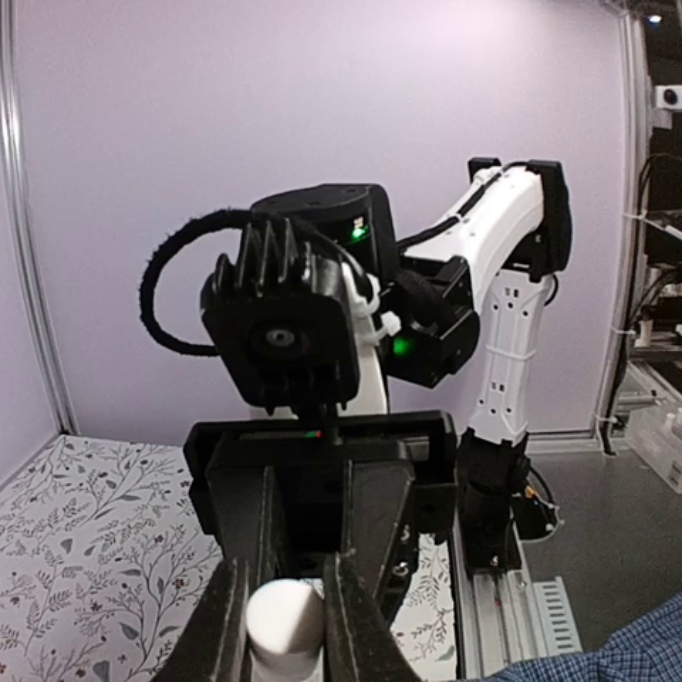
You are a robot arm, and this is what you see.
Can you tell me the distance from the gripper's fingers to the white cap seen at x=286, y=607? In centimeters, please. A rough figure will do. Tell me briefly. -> Estimated at 1 cm.
